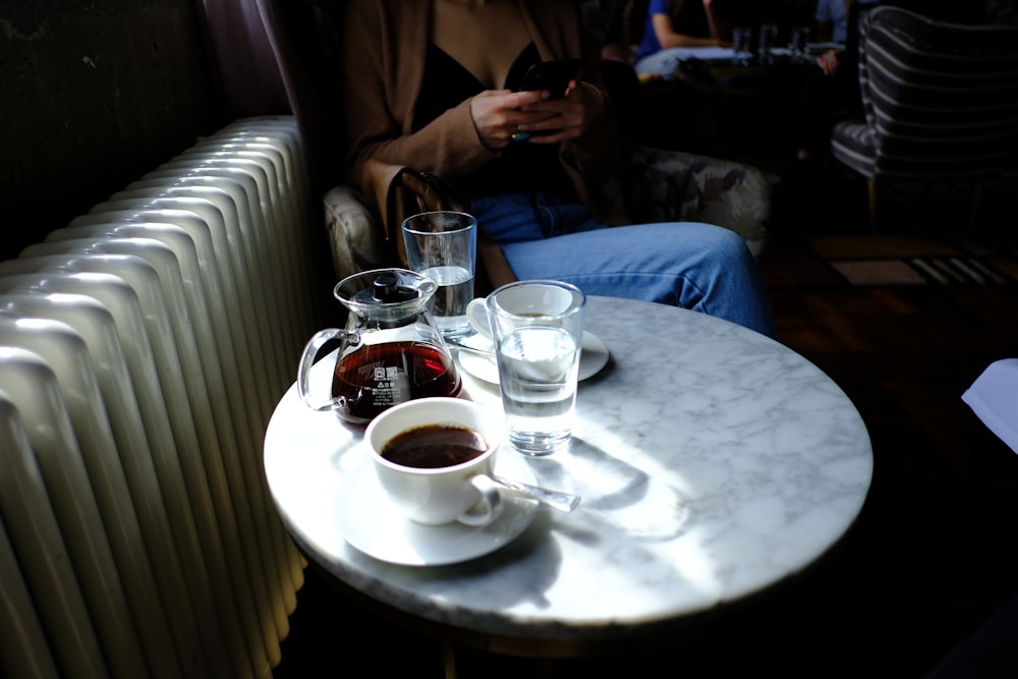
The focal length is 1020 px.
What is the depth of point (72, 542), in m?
0.780
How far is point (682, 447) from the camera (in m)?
0.819
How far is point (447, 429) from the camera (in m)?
0.761
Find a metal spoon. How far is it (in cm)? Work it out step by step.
Position in the image: (542, 494)
Edges: (492, 478), (576, 505)
Apparent span = sqrt((576 - 492)^2 + (505 - 478)^2) = 88 px
Real span: about 6.2 cm
Depth = focal length * real span / apparent span = 1020 * 6.2 / 88 = 71.9 cm
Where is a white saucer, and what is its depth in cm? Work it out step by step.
Position in the image: (418, 538)
Edges: (337, 523), (532, 517)
Apparent span = sqrt((532 - 337)^2 + (523 - 517)^2) = 195 px
Real span: about 13.8 cm
Depth = focal length * real span / apparent span = 1020 * 13.8 / 195 = 72.2 cm
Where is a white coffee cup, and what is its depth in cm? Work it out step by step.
Position in the image: (440, 482)
Edges: (390, 408), (492, 520)
Apparent span = sqrt((492 - 390)^2 + (520 - 408)^2) = 151 px
Real span: about 10.5 cm
Depth = focal length * real span / apparent span = 1020 * 10.5 / 151 = 70.9 cm
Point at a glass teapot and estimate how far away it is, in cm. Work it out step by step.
Position in the image: (381, 348)
Edges: (340, 415), (426, 277)
Apparent span = sqrt((426 - 340)^2 + (415 - 277)^2) = 163 px
Real span: about 13.4 cm
Depth = focal length * real span / apparent span = 1020 * 13.4 / 163 = 83.9 cm
